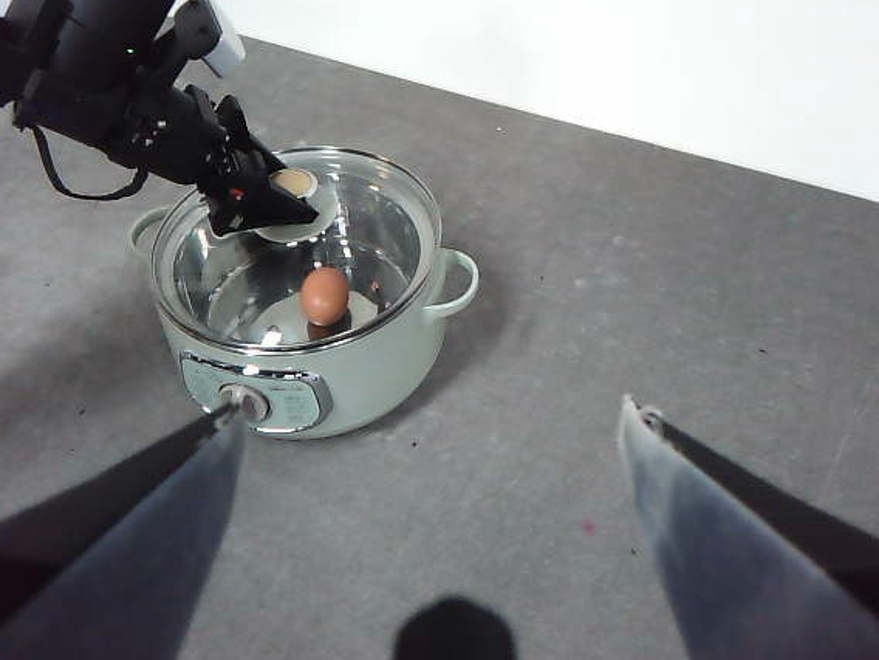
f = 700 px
The off-center distance of the pot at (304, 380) from the gripper centerline is 103 millimetres to the left.
Measured along the approach axis, the fingertips are short of the pot by 338 millimetres.
